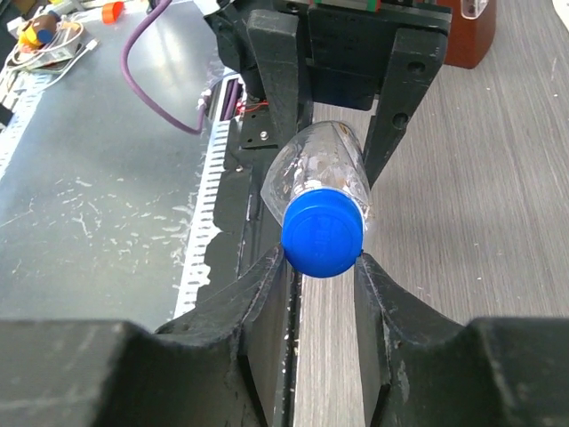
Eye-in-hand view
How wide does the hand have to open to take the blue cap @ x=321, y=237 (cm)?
3.0

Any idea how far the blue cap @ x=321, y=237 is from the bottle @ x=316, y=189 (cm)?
2.0

